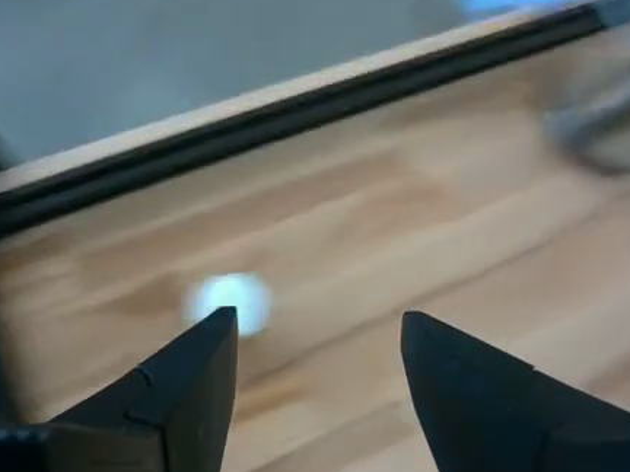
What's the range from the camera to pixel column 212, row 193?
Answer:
Around 30.4 cm.
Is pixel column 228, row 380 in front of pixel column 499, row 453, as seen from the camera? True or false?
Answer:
False.
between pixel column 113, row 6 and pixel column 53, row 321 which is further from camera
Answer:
Pixel column 113, row 6.
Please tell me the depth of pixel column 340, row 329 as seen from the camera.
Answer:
Around 29.7 cm.
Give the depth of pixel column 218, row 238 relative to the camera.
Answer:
Around 29.7 cm.
